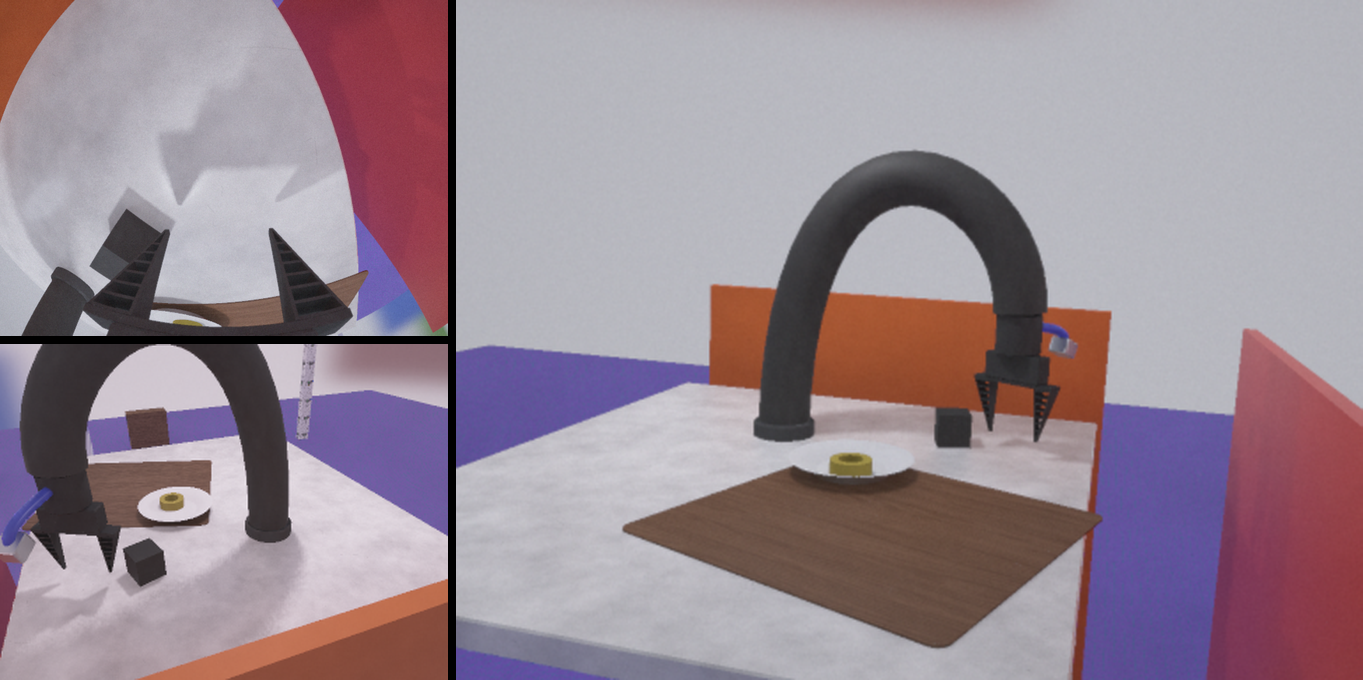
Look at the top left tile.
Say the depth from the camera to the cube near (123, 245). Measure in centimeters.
13.1 cm
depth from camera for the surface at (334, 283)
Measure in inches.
8.3 in
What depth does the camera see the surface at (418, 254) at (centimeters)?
28.2 cm
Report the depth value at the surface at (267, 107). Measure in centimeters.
12.4 cm
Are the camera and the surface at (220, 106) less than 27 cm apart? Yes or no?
yes
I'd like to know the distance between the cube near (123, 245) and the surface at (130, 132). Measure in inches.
3.4 in
